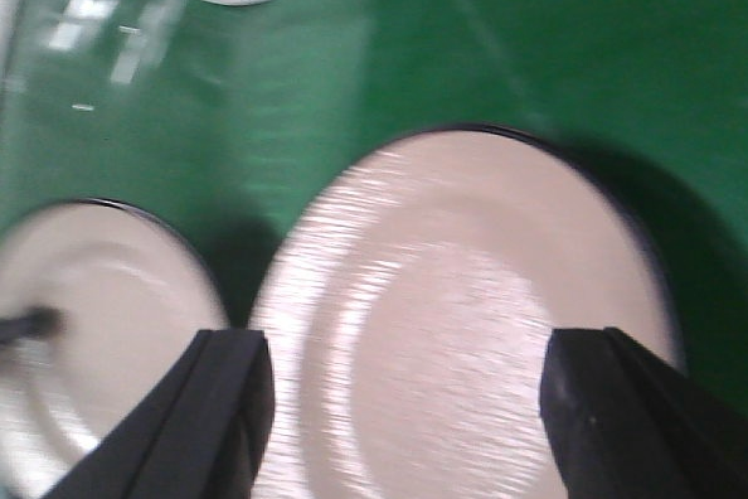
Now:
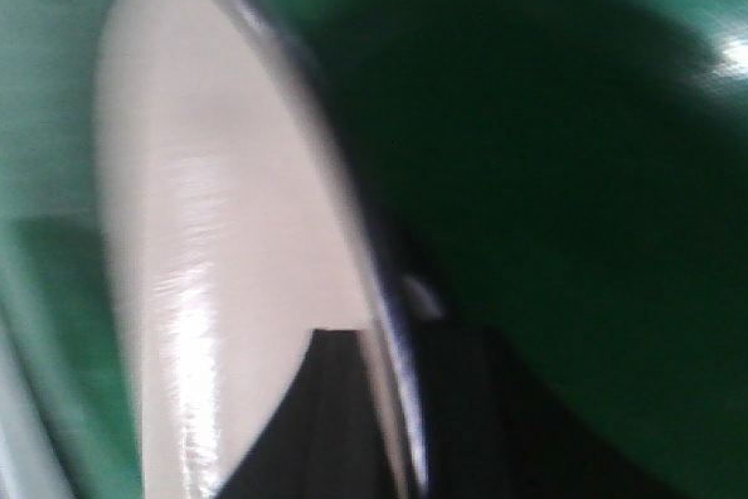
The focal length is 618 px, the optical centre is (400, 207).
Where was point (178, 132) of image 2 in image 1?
[328, 201]
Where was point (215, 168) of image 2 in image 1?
[353, 220]
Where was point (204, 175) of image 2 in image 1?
[342, 225]
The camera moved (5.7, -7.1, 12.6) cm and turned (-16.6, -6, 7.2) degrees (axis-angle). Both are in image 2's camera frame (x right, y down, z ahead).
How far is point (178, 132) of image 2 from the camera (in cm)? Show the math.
In image 1: (328, 201)
Lens distortion: small
Corrected for the turn = (328, 201) rotated by (16.6, 6, -7.2) degrees = (380, 23)
Shift in x = 380 - 178 = 202 px
Pixels from centre = 380 - 400 = -20 px
Depth = (focal length * move right - pixels from centre * move ahead) / shift = (618 * 5.7 - (-20) * 12.6) / 202 = (3522.6 - (-252)) / 202 = 3774.6 / 202 = 18.7 cm
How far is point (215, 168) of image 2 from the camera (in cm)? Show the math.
In image 1: (353, 220)
Lens distortion: small
Corrected for the turn = (353, 220) rotated by (16.6, 6, -7.2) degrees = (408, 39)
Shift in x = 408 - 215 = 193 px
Pixels from centre = 408 - 400 = 8 px
Depth = (focal length * move right - pixels from centre * move ahead) / shift = (618 * 5.7 - 8 * 12.6) / 193 = (3522.6 - 100.8) / 193 = 3421.8 / 193 = 17.7 cm
